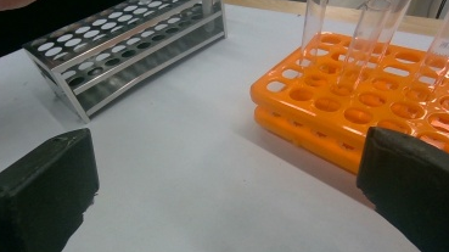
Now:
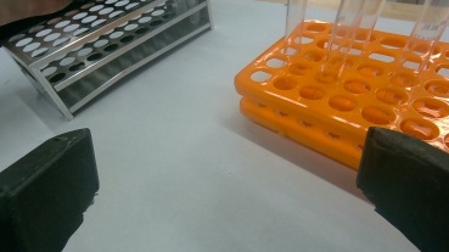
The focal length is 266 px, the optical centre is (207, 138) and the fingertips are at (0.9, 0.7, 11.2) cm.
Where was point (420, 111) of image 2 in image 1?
[435, 125]
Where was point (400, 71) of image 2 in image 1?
[415, 85]
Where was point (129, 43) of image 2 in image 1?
[146, 49]
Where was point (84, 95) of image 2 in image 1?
[101, 99]
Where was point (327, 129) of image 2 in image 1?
[341, 140]
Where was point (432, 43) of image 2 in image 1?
out of view
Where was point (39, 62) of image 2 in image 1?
[61, 66]
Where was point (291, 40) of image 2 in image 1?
[306, 52]
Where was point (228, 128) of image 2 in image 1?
[242, 136]
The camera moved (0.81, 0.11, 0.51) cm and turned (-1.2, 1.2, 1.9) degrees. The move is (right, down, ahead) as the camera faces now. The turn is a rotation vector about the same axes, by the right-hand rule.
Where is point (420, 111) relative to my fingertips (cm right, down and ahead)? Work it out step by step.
In image 1: (435, 125)
Lens distortion: small
Without the rotation = (435, 125) rotated by (1.2, -1.2, -1.9) degrees = (425, 112)
Shift in x = 425 - 420 = 5 px, too small to triangulate
Depth ≈ 16.7 cm
Right of the camera = (x - centre x) * depth / focal length = (420 - 207) * 16.7 / 266 = 13.4 cm
Down from the camera = (y - centre y) * depth / focal length = (111 - 138) * 16.7 / 266 = -1.7 cm
Offset = (right, down, depth) - fingertips = (13.4, -1.7, 16.7) - (0.9, 0.7, 11.2) = (12.5, -2.4, 5.5) cm
Between the fingers? no
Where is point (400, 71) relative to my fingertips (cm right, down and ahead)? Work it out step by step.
In image 1: (415, 85)
Lens distortion: small
Without the rotation = (415, 85) rotated by (1.2, -1.2, -1.9) degrees = (405, 73)
Shift in x = 405 - 400 = 5 px, too small to triangulate
Depth ≈ 19.0 cm
Right of the camera ≈ 14.0 cm
Down from the camera ≈ -4.9 cm
Offset = (right, down, depth) - fingertips = (14.0, -4.9, 19.0) - (0.9, 0.7, 11.2) = (13.1, -5.6, 7.8) cm
Between the fingers? no
